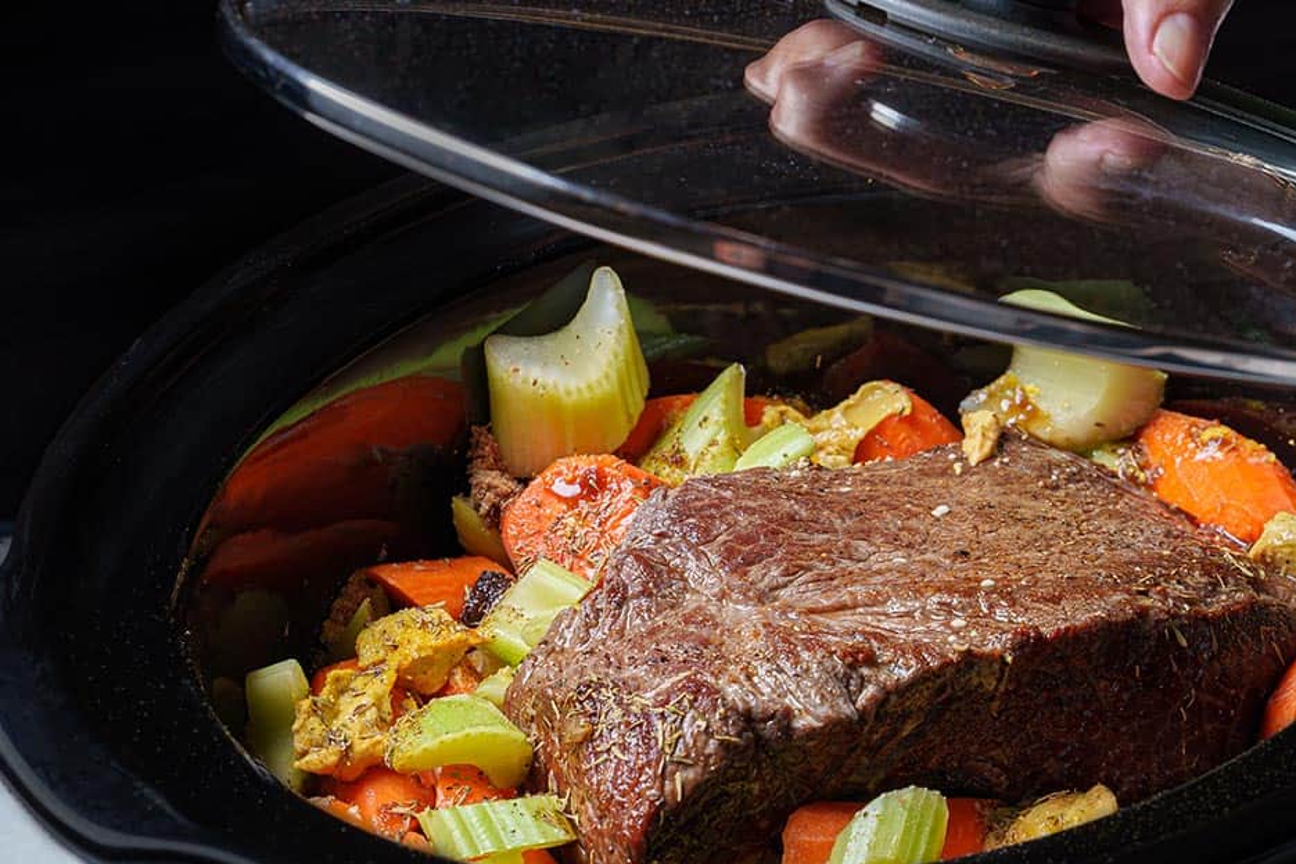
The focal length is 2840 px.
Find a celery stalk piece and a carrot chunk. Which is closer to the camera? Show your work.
Celery stalk piece: pixel (567, 383), depth ≈ 70.0 cm
Carrot chunk: pixel (835, 816), depth ≈ 60.8 cm
Compare the depths: 60.8 < 70.0
Closer: carrot chunk
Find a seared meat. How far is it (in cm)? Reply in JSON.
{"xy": [893, 651], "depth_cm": 60.3}
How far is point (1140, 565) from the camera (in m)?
0.636
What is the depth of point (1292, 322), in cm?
57.6
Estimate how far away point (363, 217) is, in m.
0.674
